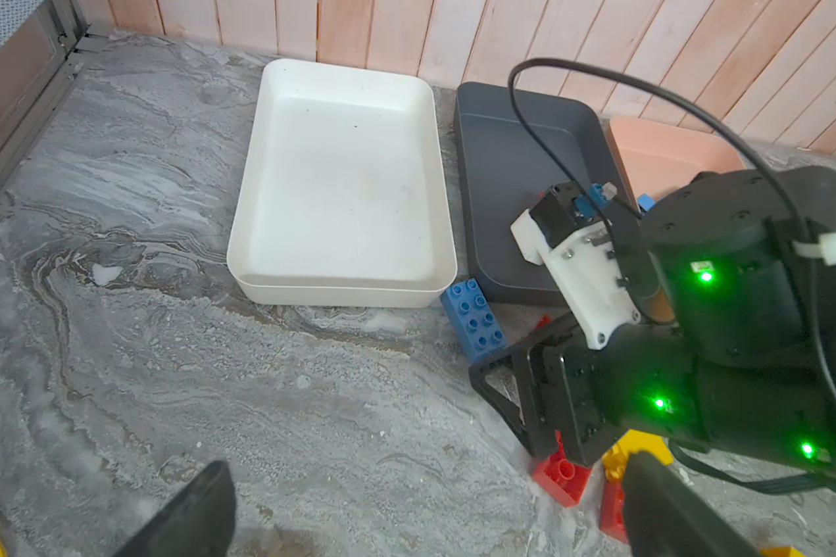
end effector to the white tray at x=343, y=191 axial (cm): 35.9
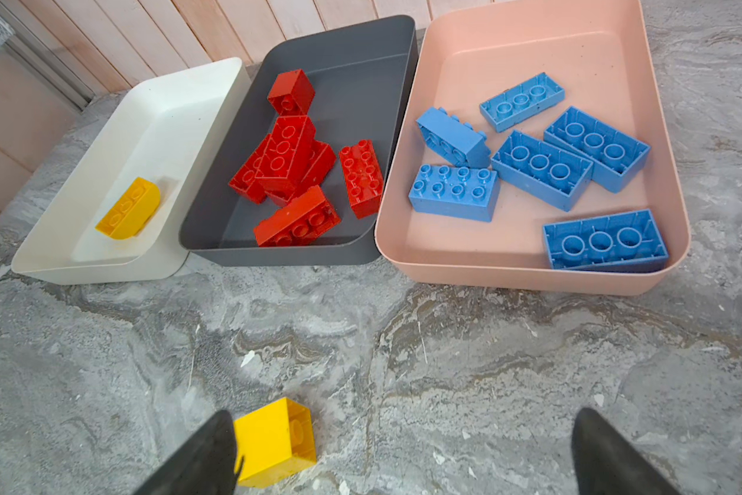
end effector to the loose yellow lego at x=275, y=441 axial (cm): 8.5
